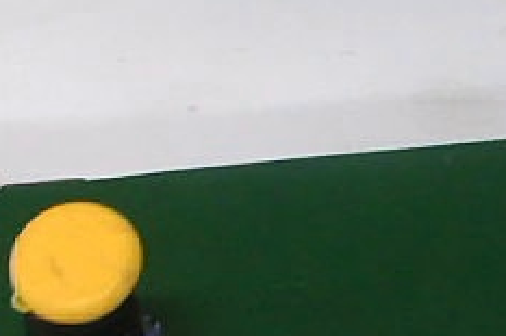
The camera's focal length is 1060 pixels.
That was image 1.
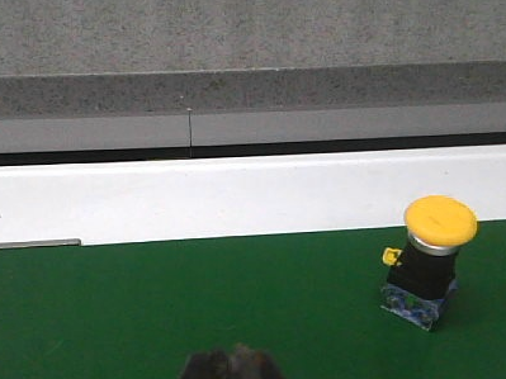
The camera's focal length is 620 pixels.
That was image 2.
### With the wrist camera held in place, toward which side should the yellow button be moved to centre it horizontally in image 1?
Right.

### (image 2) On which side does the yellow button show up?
Right.

